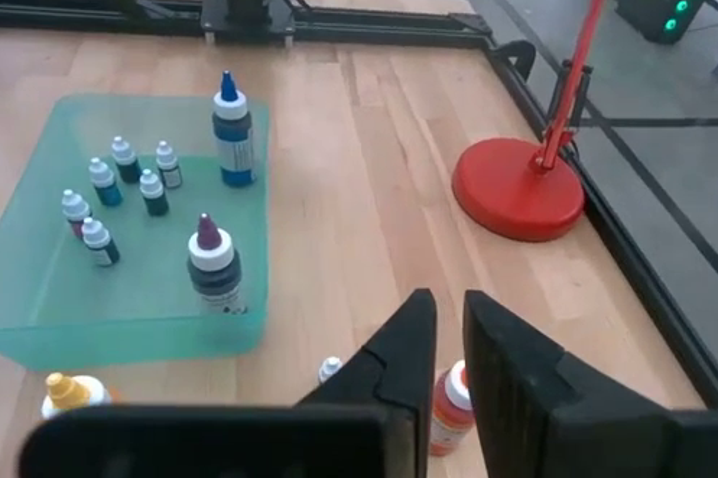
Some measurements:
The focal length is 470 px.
estimated width of the blue bottle at (231, 120) ... 3.3 cm.
3D dist the blue bottle at (231, 120) to the small dark bottle at (152, 188) ... 9.2 cm.
larger camera distance the green tray at (62, 312) or the small dark bottle at (152, 188) ... The small dark bottle.
